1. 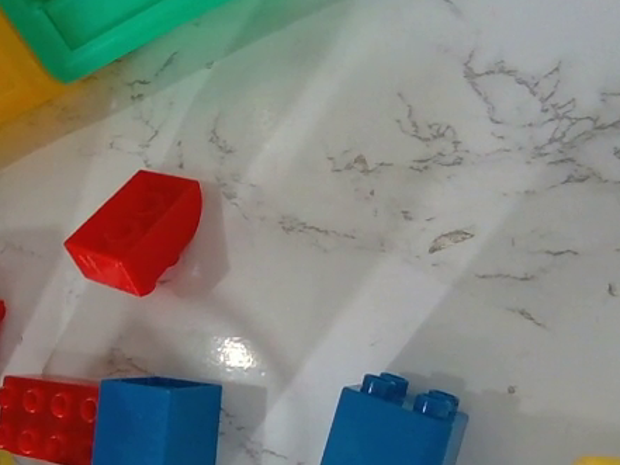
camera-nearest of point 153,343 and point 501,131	point 501,131
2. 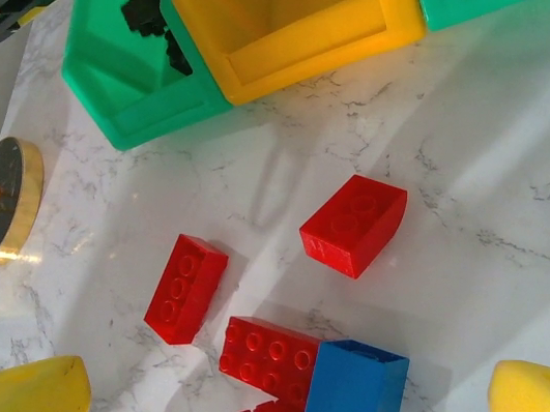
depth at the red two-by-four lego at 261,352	21.0 centimeters
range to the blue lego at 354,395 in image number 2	16.5 centimeters
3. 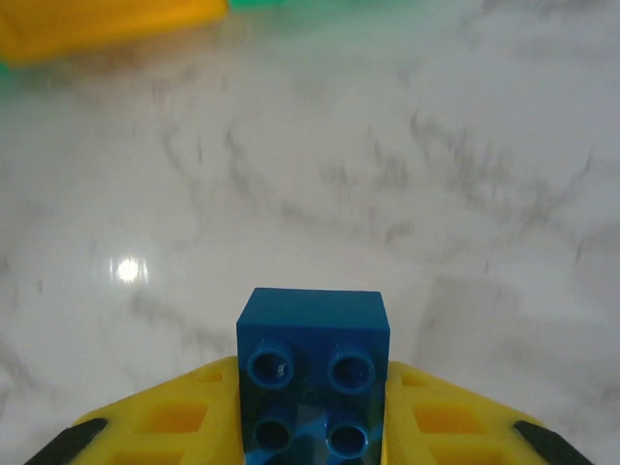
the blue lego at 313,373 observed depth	8.0 centimeters
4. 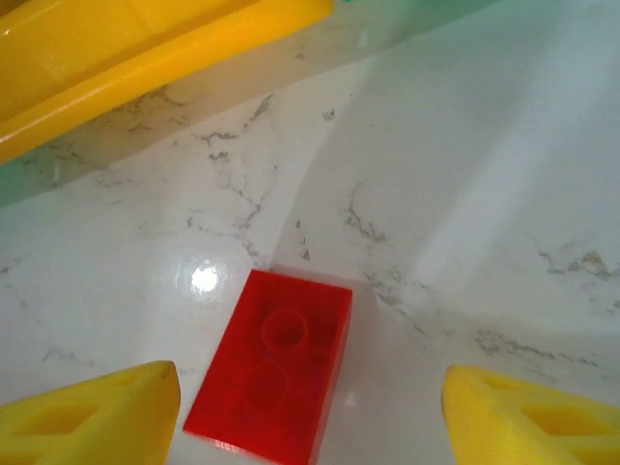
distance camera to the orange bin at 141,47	10.0 centimeters
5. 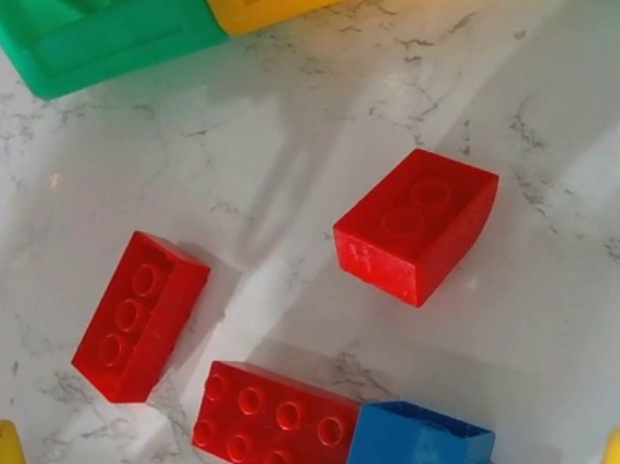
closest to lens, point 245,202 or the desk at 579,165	the desk at 579,165
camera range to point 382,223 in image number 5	18.1 centimeters
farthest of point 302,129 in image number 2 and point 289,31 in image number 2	point 302,129 in image number 2
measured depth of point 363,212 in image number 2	19.6 centimeters
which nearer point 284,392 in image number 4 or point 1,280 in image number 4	point 284,392 in image number 4
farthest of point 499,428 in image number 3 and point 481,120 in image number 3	point 481,120 in image number 3
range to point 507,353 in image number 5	18.2 centimeters
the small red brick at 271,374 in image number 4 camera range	9.8 centimeters
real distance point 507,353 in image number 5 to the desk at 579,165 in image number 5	6.3 centimeters
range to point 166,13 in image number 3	18.6 centimeters
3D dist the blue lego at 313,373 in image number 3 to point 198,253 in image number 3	14.4 centimeters
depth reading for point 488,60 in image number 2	19.7 centimeters
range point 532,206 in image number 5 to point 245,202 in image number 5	11.6 centimeters
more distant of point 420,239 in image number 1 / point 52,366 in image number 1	point 52,366 in image number 1
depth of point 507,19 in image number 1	19.0 centimeters
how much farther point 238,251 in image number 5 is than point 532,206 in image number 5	5.7 centimeters
